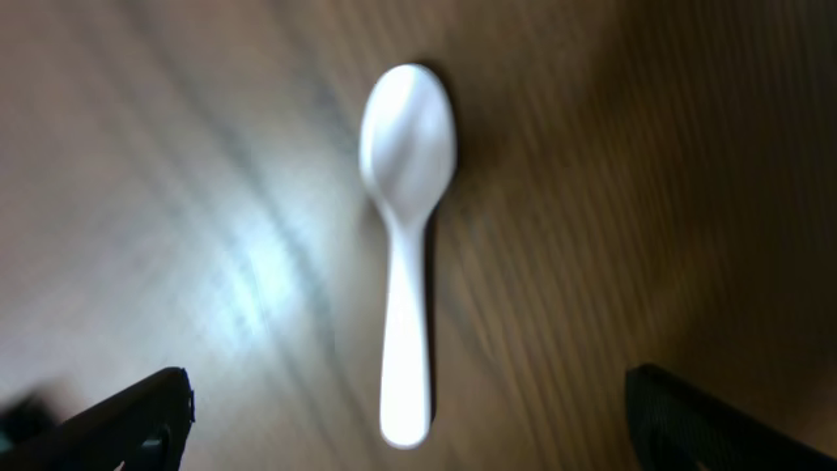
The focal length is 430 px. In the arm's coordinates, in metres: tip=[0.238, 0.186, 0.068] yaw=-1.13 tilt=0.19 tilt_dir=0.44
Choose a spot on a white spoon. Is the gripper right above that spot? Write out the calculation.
White spoon: at (408, 132)
Going straight down, the gripper lands at: (419, 270)
Offset right in the image ≈ -0.004 m
Offset up in the image ≈ 0.053 m
Image right, in the arm's axes = (cos(yaw), sin(yaw)) = (cos(-1.13), sin(-1.13)) = (0.427, -0.904)
Image up, in the arm's axes = (-sin(yaw), cos(yaw)) = (0.904, 0.427)
Move = offset right × image right + offset up × image up = -0.004 × (0.427, -0.904) + 0.053 × (0.904, 0.427) = (0.046, 0.026) m
Target = tip + move = (0.238, 0.186) + (0.046, 0.026) = (0.284, 0.212) m
Distance to move = √(0.046² + 0.026²) = 0.053 m
Lined up (within 0.02 m)? 0.053 ≥ 0.02, so no
